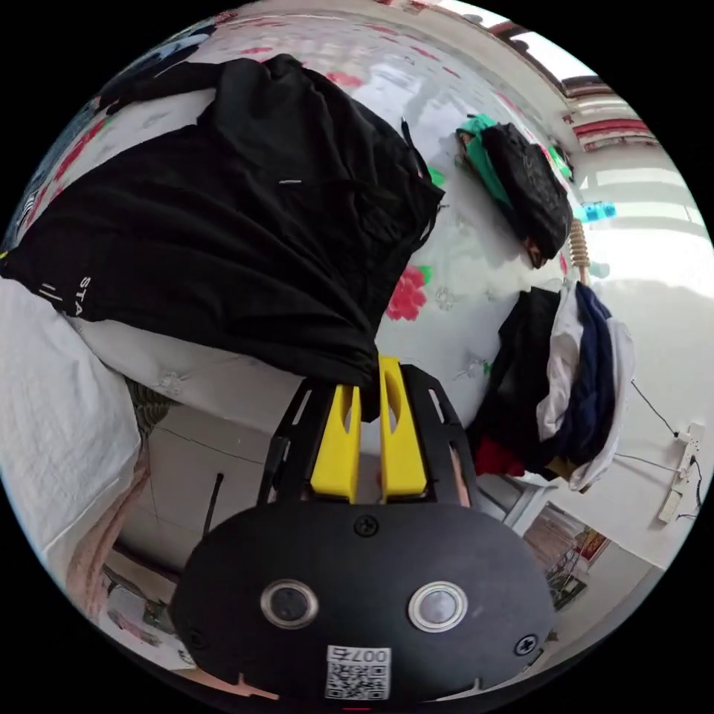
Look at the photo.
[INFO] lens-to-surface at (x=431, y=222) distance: 226 mm
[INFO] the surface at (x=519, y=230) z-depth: 286 mm
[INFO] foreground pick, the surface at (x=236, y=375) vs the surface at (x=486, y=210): the surface at (x=236, y=375)
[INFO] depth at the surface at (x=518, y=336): 257 mm
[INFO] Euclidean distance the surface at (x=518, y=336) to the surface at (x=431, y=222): 204 mm
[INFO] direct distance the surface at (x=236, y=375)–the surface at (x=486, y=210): 468 mm
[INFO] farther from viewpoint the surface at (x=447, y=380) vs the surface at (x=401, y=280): the surface at (x=447, y=380)
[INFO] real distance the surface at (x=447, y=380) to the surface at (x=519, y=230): 342 mm
